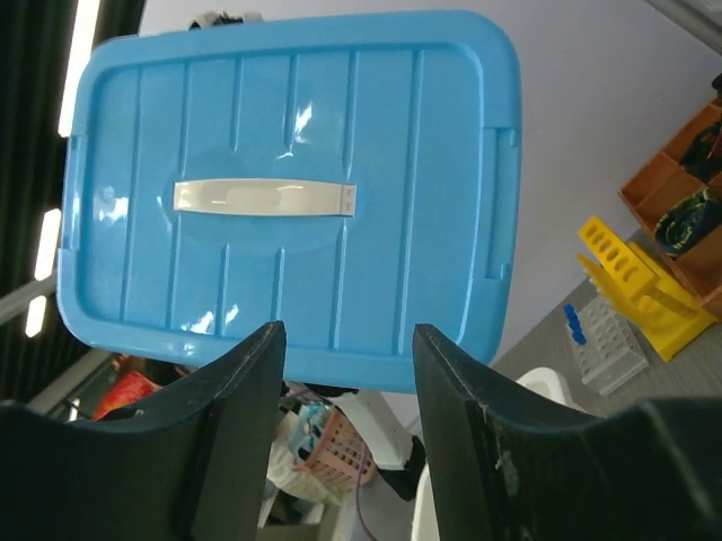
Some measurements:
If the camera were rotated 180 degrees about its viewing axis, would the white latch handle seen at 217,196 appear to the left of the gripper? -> No
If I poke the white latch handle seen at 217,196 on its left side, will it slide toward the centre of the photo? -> Yes
